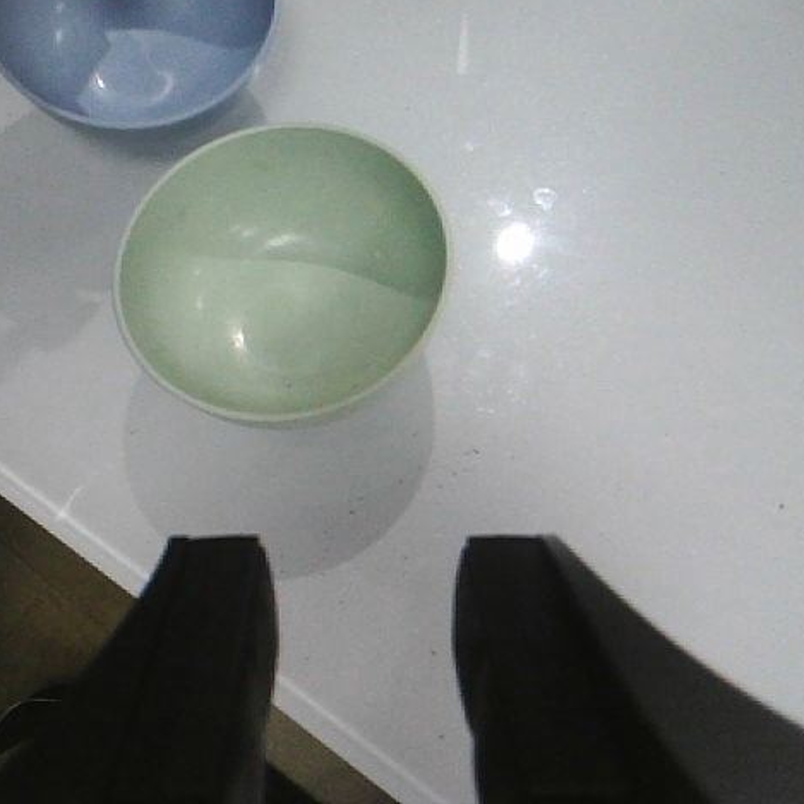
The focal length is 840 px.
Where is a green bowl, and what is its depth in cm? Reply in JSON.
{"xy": [278, 285], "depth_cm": 37.8}
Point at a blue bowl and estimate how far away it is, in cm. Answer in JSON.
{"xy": [112, 54], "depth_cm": 46.7}
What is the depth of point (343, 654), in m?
0.328
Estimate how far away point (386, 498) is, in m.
0.351
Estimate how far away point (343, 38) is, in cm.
45.7
